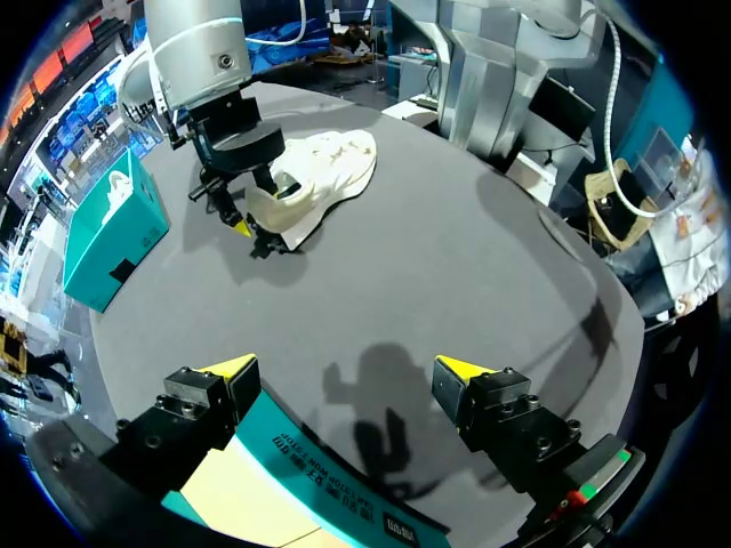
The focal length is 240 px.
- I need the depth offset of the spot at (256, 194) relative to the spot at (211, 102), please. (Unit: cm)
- 13.6cm behind.
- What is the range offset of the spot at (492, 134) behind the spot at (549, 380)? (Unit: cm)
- Around 39.4cm, I think.
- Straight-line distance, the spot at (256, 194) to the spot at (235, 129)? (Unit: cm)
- They're about 10.9cm apart.
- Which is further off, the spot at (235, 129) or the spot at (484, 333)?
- The spot at (484, 333), I'd say.
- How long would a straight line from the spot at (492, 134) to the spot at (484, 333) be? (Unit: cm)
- Close to 73.8cm.
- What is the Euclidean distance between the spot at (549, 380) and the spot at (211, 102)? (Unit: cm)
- Around 56.6cm, point to point.
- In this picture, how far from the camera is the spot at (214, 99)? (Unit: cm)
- I'd estimate 15.8cm.
